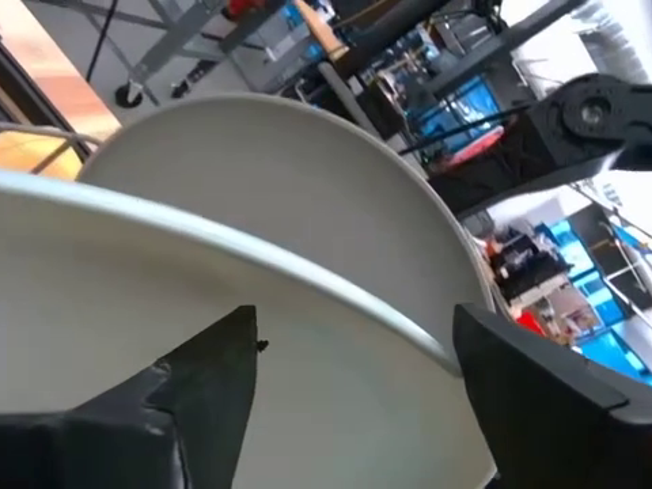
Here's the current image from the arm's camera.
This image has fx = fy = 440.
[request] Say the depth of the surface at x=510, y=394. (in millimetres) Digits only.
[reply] 80
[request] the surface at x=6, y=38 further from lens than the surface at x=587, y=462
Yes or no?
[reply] yes
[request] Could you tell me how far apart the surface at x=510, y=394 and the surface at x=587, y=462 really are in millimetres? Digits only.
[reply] 19
